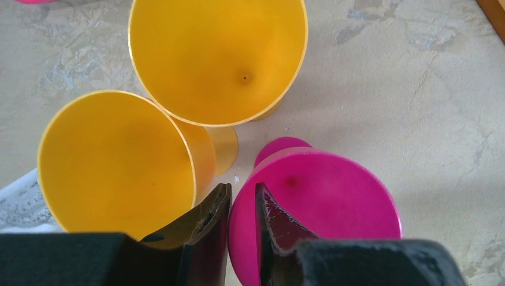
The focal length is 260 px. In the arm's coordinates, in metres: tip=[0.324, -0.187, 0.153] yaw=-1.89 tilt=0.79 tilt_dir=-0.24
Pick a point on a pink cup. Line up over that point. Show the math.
Pink cup: at (325, 189)
Spot straight below the gripper: (242, 188)
Offset right in the image ≈ 0.052 m
Offset up in the image ≈ -0.003 m
Image right, in the arm's axes = (cos(yaw), sin(yaw)) = (cos(-1.89), sin(-1.89)) = (-0.314, -0.949)
Image up, in the arm's axes = (-sin(yaw), cos(yaw)) = (0.949, -0.314)
Move = offset right × image right + offset up × image up = 0.052 × (-0.314, -0.949) + (-0.003) × (0.949, -0.314) = (-0.019, -0.048) m
Goal = tip + move = (0.324, -0.187) + (-0.019, -0.048) = (0.305, -0.235) m
Length of the move = √((-0.019)² + (-0.048)²) = 0.052 m
Lined up already (within 0.02 m)? 0.052 ≥ 0.02, so no
